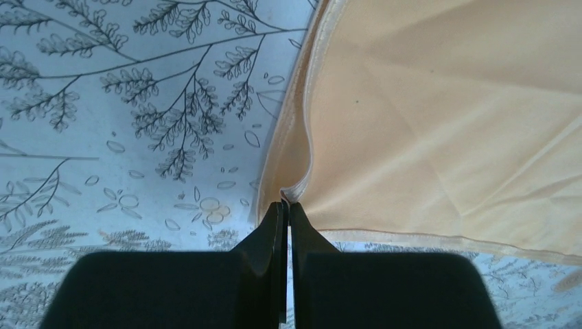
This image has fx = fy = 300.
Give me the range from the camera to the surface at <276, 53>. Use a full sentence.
The range from the camera to the surface at <276, 53> is 115 millimeters.
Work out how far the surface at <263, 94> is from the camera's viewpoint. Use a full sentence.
The depth of the surface at <263, 94> is 123 millimeters.
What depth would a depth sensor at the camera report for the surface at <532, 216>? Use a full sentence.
Measured from the camera, the surface at <532, 216> is 226 millimeters away.
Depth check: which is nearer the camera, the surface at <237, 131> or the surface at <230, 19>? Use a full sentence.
Between the surface at <237, 131> and the surface at <230, 19>, the lens is nearest to the surface at <230, 19>.
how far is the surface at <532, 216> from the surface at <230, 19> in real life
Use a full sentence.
Measured in 3D, the distance from the surface at <230, 19> to the surface at <532, 216> is 257 millimeters.
